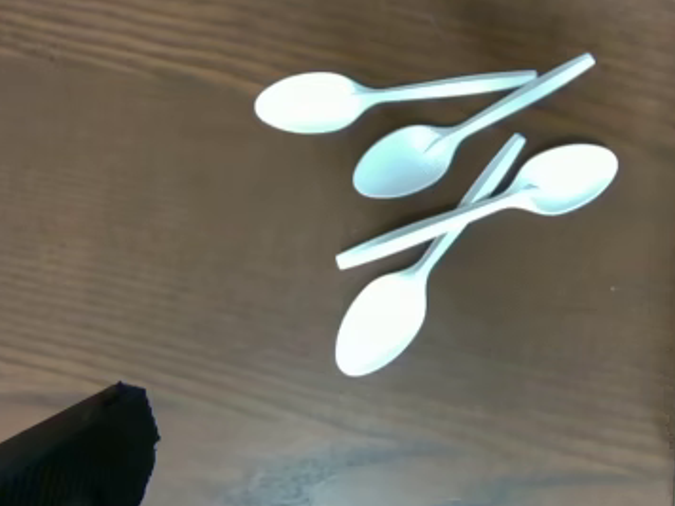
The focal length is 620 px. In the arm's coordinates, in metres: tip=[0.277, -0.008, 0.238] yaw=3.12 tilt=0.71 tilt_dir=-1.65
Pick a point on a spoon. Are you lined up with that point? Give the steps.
Spoon: at (406, 160)
Where the gripper would land, going straight down: (403, 376)
Error right in the image ≈ -0.002 m
Error up in the image ≈ 0.120 m
Image right, in the arm's axes = (cos(yaw), sin(yaw)) = (cos(3.12), sin(3.12)) = (-1.000, 0.022)
Image up, in the arm's axes = (-sin(yaw), cos(yaw)) = (-0.022, -1.000)
Move = error right × image right + error up × image up = -0.002 × (-1.000, 0.022) + 0.120 × (-0.022, -1.000) = (-0.001, -0.120) m
Target = tip + move = (0.277, -0.008) + (-0.001, -0.120) = (0.276, -0.128) m
Length of the move = √((-0.001)² + (-0.120)²) = 0.120 m
Lined up (within 0.02 m)? 0.120 ≥ 0.02, so no
